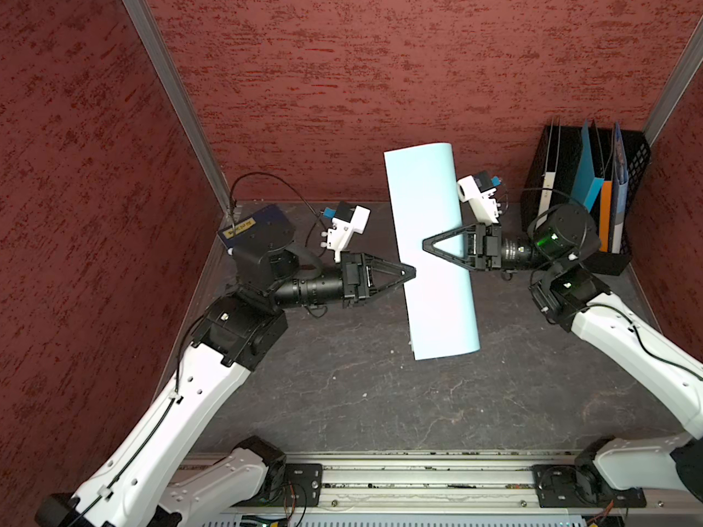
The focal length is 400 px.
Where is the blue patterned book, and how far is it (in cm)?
(619, 183), 86.7 cm
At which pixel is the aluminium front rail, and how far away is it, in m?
(362, 499), 0.743 m
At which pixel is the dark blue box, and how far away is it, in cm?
(266, 233), 46.6 cm
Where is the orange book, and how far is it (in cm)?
(605, 217), 93.7 cm
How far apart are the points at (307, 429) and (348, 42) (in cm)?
83.5
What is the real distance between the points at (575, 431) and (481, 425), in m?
0.20
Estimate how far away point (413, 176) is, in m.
0.57
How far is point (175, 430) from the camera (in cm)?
40.6
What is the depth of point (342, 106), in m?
1.00
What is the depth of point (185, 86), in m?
0.96
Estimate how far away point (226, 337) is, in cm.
45.1
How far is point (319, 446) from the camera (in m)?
0.80
